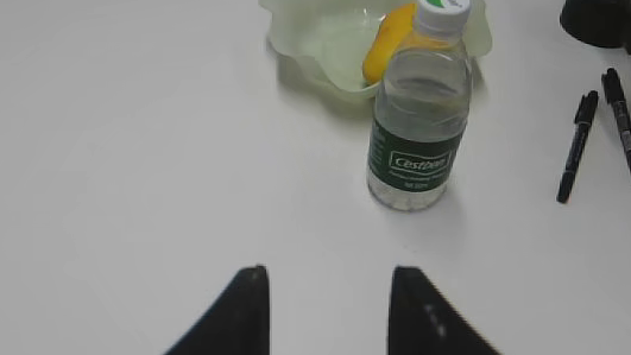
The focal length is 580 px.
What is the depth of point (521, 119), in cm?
51.9
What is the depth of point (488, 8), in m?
0.640
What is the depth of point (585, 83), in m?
0.557
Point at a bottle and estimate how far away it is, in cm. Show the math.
Position in the image: (424, 90)
Edge pixels: (379, 89), (469, 105)
Size in the image = sqrt((469 - 379)**2 + (105 - 89)**2) = 91 px
Actual size ~ 5.8 cm
Depth = focal length * actual size / size in the image = 580 * 5.8 / 91 = 37.0 cm
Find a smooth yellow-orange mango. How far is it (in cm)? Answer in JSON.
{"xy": [395, 26], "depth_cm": 52.5}
